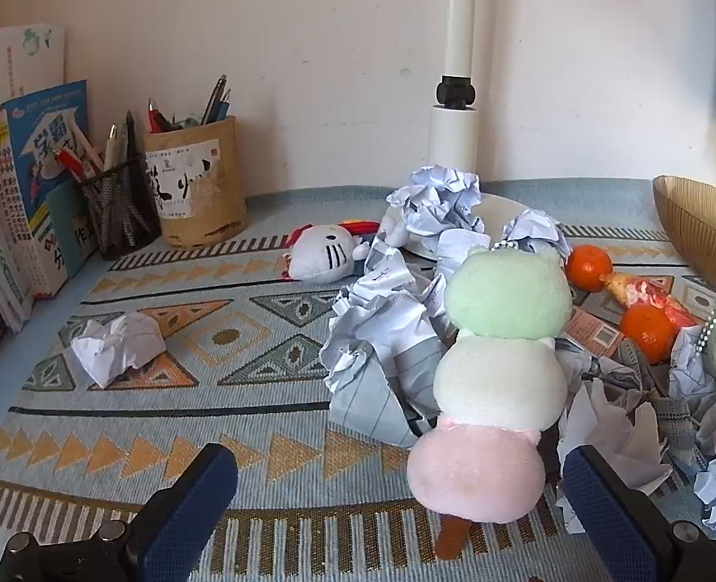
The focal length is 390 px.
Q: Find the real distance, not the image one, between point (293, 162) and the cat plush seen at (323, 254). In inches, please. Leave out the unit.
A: 8.0
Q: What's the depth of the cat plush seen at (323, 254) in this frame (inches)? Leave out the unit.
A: 10.6
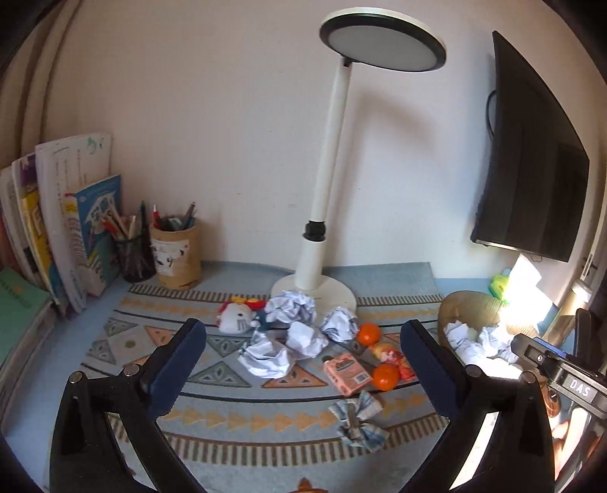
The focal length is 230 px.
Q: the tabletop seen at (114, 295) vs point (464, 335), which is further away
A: tabletop seen at (114, 295)
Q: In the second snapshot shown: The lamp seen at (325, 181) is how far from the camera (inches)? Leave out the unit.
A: 14.2
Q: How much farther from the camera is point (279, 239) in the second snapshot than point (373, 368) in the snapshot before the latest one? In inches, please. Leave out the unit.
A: 12.7
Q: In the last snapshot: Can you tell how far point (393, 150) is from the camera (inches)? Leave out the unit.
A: 16.3
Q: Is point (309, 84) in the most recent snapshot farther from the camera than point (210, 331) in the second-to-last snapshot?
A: Yes
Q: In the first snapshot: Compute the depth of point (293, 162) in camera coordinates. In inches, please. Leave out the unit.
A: 16.8
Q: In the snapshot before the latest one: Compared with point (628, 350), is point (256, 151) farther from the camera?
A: Yes
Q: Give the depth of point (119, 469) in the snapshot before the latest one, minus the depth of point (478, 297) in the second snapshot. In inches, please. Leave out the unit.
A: -8.7
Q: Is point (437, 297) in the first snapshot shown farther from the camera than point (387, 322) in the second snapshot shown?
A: No
